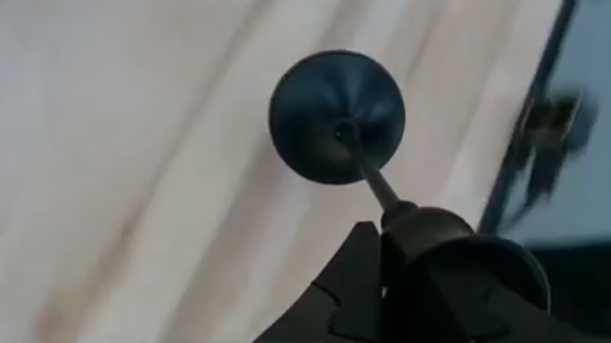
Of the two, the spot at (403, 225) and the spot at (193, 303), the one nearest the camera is the spot at (403, 225).
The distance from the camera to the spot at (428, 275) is 8 cm.
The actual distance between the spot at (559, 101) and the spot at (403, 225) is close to 33 cm.
